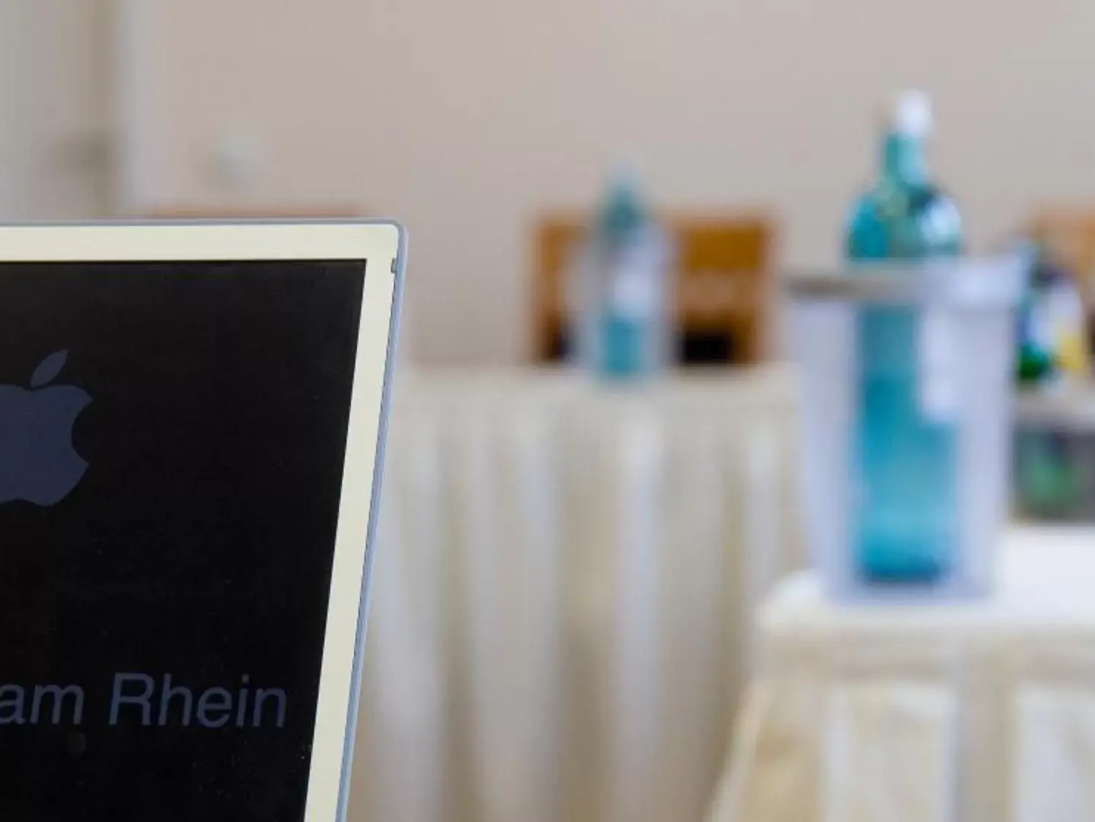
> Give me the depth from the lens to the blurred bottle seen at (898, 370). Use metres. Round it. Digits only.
1.90
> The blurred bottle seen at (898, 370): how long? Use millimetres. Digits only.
253
